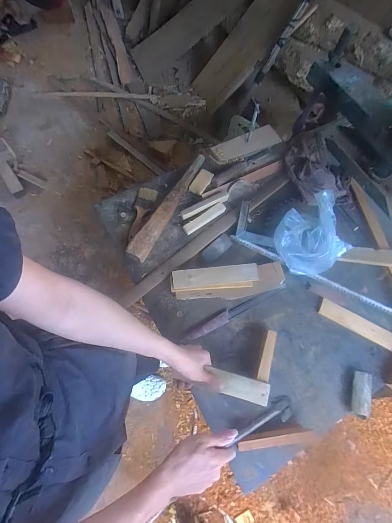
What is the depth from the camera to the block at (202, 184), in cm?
86.7
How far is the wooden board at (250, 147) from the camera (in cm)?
92.7
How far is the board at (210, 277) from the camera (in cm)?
72.5
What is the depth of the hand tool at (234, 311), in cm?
73.8
